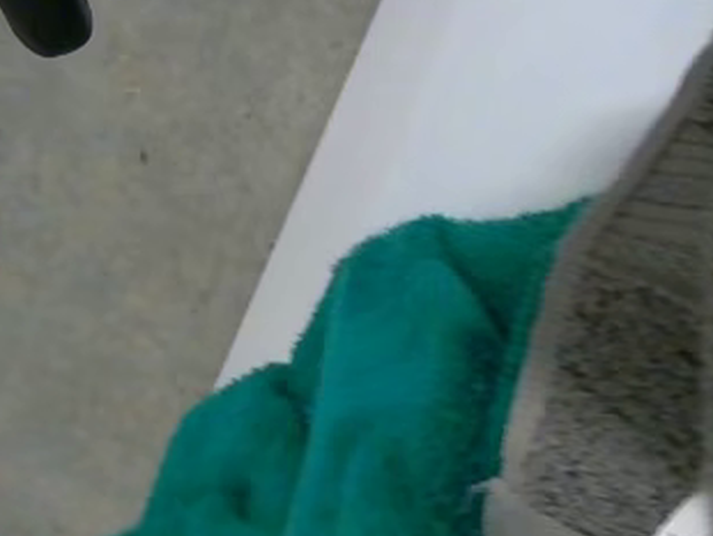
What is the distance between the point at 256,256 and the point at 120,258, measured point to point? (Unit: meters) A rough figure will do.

0.09 meters.

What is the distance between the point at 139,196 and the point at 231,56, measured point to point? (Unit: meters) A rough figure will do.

0.11 meters.

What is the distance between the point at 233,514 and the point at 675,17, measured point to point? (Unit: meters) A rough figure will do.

0.20 meters.

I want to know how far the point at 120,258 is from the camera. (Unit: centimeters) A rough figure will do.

58 centimeters.

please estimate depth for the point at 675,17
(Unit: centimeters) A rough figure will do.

24 centimeters.

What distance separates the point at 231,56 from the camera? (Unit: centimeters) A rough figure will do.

58 centimeters.

